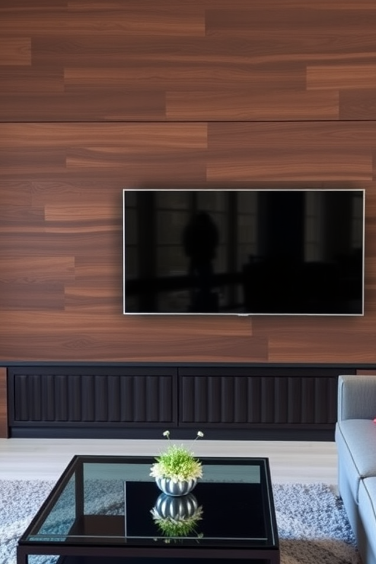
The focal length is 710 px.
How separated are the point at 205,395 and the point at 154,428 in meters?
0.40

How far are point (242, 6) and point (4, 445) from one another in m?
3.15

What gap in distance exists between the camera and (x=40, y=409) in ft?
15.4

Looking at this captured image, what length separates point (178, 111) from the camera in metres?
4.55

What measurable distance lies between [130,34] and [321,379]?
2.53 metres

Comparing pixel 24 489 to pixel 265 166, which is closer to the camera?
pixel 24 489

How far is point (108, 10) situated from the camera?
4.54m

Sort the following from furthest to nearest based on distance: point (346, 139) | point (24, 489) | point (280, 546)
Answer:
point (346, 139) > point (24, 489) > point (280, 546)

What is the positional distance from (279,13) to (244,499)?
3.09 m

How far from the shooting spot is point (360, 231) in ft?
14.7

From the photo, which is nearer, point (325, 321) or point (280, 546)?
point (280, 546)

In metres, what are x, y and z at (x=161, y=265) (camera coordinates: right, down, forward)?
(-0.17, -0.10, 4.59)

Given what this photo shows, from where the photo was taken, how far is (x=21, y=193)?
4630 millimetres

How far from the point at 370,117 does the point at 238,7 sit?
108 centimetres

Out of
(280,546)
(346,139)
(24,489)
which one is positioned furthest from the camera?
(346,139)

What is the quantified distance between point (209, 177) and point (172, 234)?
43cm

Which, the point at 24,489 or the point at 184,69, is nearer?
the point at 24,489

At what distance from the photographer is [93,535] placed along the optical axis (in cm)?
240

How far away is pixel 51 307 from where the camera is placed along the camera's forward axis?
4.67m

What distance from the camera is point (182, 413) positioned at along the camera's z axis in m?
4.62

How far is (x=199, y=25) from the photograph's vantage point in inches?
178

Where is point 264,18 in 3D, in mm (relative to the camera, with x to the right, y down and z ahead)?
(482, -1663, 4491)

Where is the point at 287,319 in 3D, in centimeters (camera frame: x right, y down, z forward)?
(65, 25, 461)
